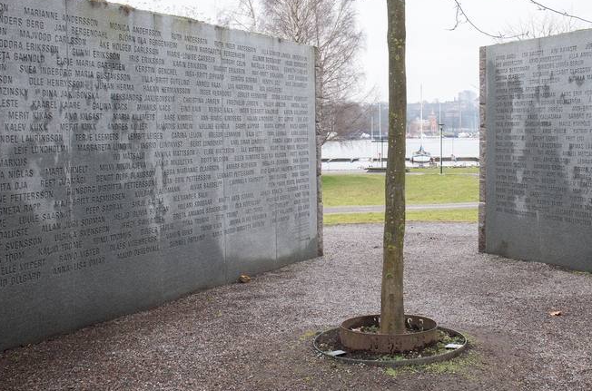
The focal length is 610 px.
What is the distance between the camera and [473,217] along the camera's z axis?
48.2ft

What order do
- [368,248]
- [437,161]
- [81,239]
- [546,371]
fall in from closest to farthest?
[546,371]
[81,239]
[368,248]
[437,161]

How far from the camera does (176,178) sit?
786 cm

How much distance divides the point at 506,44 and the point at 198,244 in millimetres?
5772

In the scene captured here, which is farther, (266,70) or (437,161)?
(437,161)

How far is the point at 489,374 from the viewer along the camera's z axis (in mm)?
4786

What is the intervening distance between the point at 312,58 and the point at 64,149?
5.01 meters

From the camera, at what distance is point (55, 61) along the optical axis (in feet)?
21.4

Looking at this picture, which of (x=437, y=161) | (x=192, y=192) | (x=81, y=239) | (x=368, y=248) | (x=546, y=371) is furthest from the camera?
(x=437, y=161)

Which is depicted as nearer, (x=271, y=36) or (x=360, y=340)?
(x=360, y=340)

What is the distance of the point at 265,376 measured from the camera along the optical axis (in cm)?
507

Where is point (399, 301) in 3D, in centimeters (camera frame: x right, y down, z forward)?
(93, 95, 540)

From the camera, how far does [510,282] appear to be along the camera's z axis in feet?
26.5

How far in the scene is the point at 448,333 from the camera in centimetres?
566

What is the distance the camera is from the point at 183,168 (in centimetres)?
796

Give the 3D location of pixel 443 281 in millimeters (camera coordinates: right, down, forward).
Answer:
(2045, 1197, 8282)

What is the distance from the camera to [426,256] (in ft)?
33.1

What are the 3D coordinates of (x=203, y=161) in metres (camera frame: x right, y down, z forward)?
(-1.18, -0.46, 8.25)

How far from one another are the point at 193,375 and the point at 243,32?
210 inches

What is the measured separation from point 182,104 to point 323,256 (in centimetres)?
390

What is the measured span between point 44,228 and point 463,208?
12.9 meters

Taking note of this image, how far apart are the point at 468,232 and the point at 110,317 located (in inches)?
301

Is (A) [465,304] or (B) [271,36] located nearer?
(A) [465,304]
